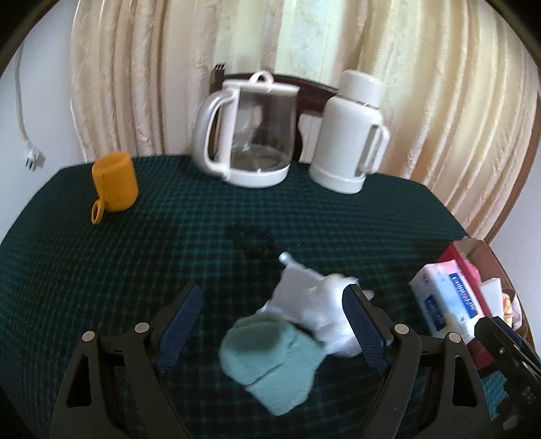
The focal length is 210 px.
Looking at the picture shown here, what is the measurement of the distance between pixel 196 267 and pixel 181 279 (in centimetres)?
2.4

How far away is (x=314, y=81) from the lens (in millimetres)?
480

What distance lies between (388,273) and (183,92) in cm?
56.3

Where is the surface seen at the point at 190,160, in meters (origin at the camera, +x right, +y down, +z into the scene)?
(-0.174, -0.150, 0.413)

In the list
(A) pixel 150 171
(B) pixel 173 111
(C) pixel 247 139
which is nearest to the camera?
(C) pixel 247 139

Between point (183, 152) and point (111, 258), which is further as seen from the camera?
point (183, 152)

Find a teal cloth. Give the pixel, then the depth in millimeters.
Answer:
(270,347), 116 millimeters

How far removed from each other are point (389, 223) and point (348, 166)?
0.132m

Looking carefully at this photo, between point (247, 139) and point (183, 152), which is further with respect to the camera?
point (183, 152)

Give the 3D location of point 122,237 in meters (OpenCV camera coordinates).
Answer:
(-0.206, 0.011, 0.237)

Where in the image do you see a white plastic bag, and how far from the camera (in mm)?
(314,304), 149 mm

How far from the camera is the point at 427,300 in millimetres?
198

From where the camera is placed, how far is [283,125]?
323 mm

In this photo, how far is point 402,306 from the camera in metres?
0.216

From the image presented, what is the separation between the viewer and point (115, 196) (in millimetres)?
248

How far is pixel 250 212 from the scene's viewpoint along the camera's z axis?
0.310 meters

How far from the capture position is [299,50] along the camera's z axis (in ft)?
1.370

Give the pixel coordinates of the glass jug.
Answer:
(250,132)

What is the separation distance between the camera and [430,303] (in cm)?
19.2

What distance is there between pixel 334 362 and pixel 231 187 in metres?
0.307

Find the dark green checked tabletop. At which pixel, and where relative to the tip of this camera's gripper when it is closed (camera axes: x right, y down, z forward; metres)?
[168, 243], offset (-0.130, -0.016, 0.114)
